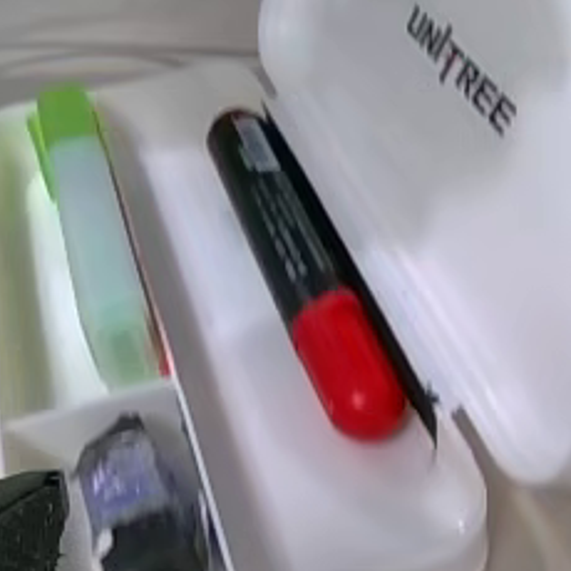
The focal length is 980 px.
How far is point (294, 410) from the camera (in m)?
0.229
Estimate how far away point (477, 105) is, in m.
0.199
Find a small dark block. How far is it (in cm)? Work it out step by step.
Location: (140, 510)
Edges: (91, 528), (198, 497)
Span in pixels = √((198 − 91)² + (528 − 497)²) = 111 px
Physical span ≈ 2.3 cm
Distance = focal length × physical span / span in pixels = 980 × 2.3 / 111 = 20.3 cm
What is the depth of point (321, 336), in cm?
22.7
